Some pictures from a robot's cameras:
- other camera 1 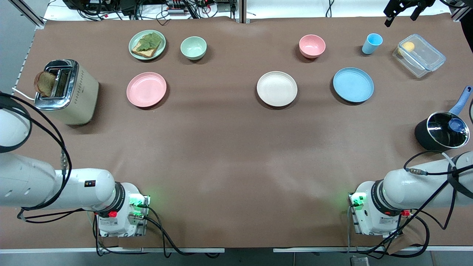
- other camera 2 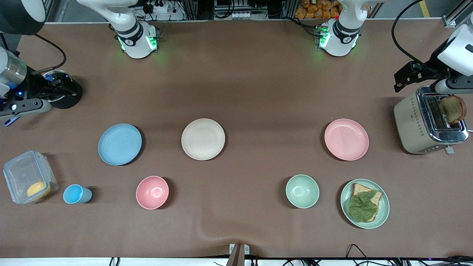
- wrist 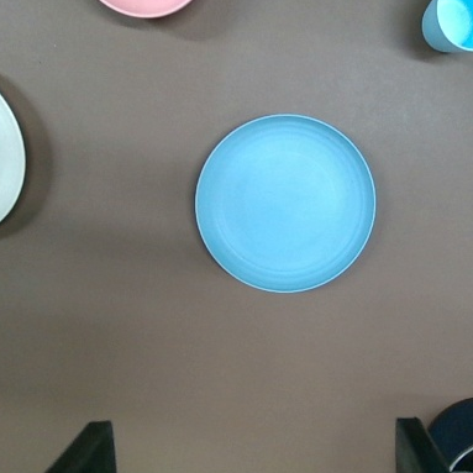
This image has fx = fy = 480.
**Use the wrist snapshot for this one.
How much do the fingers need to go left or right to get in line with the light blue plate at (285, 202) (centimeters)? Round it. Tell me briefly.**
Roughly 1 cm to the right for the light blue plate at (285, 202).

